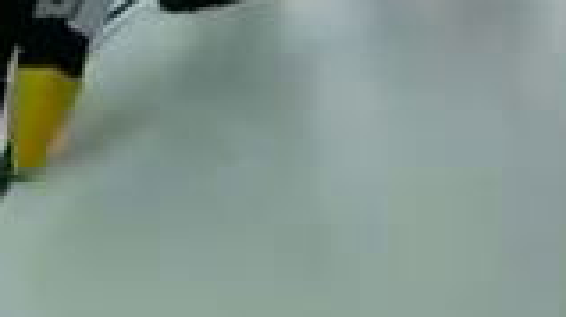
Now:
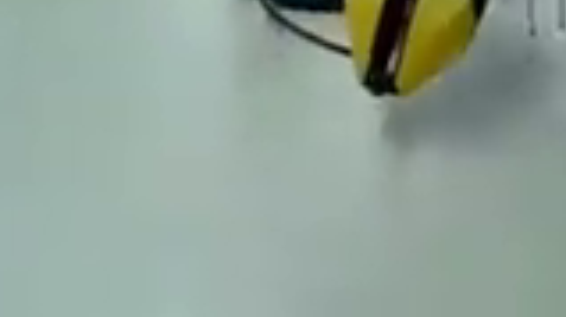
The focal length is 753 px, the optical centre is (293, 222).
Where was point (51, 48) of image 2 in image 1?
hidden
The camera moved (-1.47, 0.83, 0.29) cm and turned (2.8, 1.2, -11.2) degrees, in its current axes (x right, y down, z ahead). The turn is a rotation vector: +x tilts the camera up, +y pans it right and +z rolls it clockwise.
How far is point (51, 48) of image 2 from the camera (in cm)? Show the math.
In image 1: hidden, so can't triangulate
Depth by eye ≈ 46.3 cm
